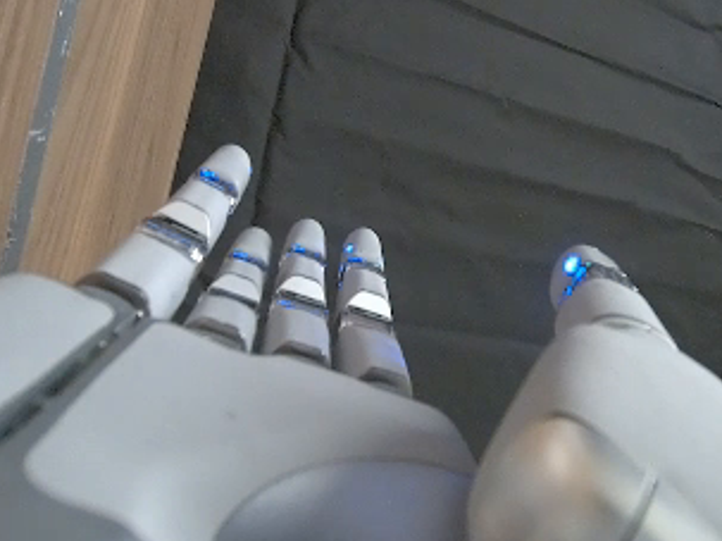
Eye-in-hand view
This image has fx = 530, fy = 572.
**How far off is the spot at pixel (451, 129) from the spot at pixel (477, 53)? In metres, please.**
around 0.096 m

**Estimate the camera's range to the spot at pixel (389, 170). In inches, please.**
around 25.5 in

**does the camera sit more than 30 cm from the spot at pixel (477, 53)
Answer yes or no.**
yes

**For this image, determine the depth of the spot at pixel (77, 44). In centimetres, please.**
around 26.0 cm

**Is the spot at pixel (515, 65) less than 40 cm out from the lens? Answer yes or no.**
no

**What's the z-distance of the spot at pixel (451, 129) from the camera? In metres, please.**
around 0.656 m

